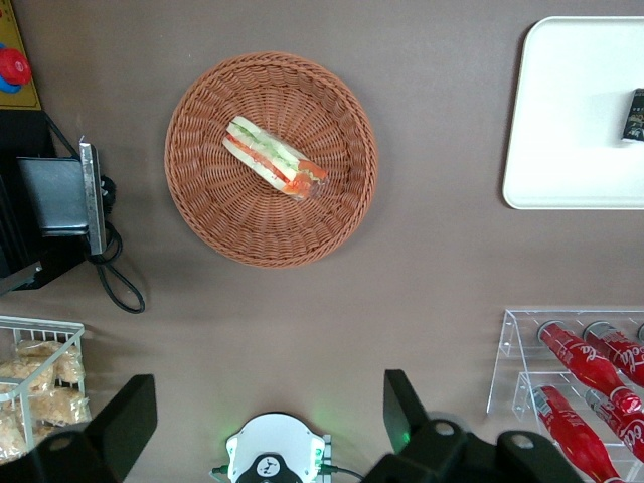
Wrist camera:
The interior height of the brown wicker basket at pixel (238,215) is 4.6 centimetres.
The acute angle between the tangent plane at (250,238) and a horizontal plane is 48 deg.
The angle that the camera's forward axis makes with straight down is 18 deg.
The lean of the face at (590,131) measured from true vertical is 90 deg.
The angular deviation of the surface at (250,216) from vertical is 84 deg.
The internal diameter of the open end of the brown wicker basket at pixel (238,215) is 27.5 centimetres.
